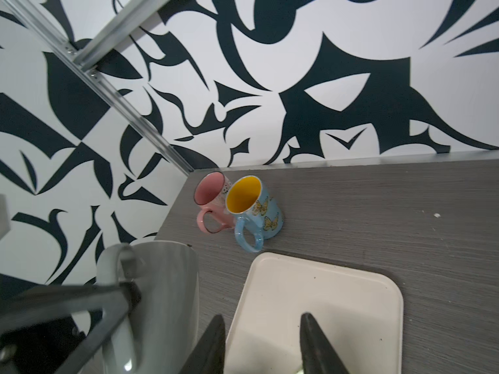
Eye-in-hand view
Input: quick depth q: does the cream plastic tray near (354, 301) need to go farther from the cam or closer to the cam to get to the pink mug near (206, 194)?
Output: Farther.
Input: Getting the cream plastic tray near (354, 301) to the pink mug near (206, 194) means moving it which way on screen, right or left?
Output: Left.
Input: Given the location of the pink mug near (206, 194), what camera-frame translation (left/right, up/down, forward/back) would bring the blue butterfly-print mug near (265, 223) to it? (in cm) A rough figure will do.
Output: 14 centimetres left / 5 centimetres up / 7 centimetres forward.
